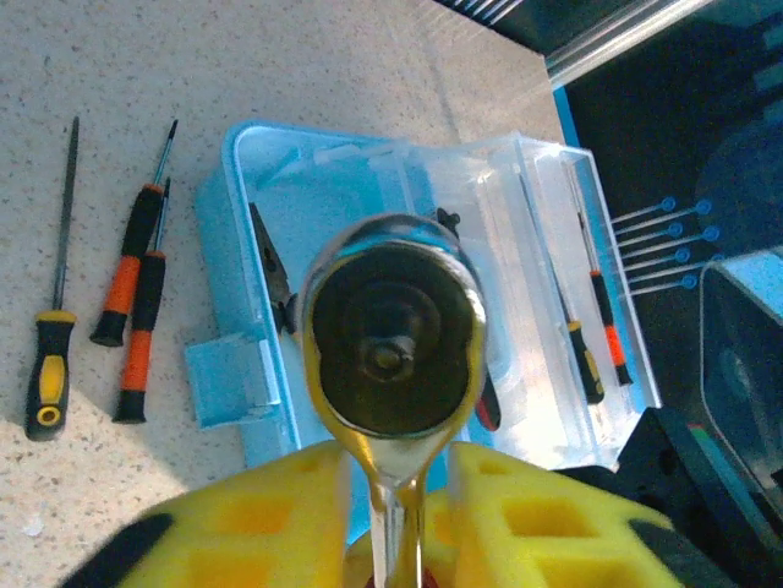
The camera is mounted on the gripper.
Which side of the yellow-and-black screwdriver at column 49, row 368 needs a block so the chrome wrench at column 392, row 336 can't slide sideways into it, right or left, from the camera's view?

right

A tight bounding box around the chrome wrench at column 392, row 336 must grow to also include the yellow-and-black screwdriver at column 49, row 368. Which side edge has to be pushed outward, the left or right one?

left

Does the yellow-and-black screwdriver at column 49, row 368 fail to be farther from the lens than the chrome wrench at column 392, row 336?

no

